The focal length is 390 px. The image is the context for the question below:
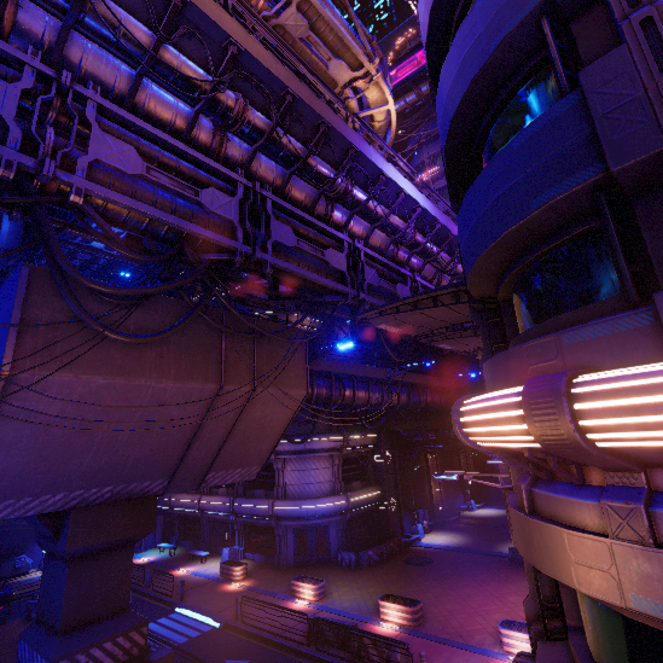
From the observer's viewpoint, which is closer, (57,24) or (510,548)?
(57,24)

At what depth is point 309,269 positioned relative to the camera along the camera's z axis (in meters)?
13.5

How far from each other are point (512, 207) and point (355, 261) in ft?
34.5

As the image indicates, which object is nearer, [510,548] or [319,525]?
[510,548]

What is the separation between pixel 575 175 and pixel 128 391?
11470 millimetres

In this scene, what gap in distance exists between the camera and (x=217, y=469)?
15564mm

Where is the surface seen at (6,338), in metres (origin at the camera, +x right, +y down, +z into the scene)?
(-7.47, 0.13, 8.97)

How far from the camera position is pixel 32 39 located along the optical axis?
25.2 ft

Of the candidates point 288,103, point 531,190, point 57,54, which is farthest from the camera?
point 288,103

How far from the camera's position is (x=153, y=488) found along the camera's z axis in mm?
13949

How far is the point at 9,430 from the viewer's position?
9.66 meters

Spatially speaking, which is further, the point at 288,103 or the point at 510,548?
the point at 510,548

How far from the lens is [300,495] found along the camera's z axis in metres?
30.4

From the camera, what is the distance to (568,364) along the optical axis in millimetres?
4803

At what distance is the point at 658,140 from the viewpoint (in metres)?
4.02

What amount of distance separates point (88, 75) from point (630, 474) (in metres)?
12.2

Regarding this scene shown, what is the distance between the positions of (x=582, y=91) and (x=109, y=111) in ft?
29.9

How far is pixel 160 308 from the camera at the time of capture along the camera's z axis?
12038mm

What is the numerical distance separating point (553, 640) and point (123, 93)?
14.2 meters

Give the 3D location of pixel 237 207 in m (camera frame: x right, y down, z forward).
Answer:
(-2.65, -3.54, 10.75)

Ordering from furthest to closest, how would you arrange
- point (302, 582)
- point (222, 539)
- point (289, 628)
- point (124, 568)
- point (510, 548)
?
point (222, 539) → point (510, 548) → point (302, 582) → point (289, 628) → point (124, 568)

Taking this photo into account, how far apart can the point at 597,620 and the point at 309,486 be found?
26.9 m

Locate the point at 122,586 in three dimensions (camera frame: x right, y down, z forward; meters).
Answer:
(-6.86, 8.32, 13.21)
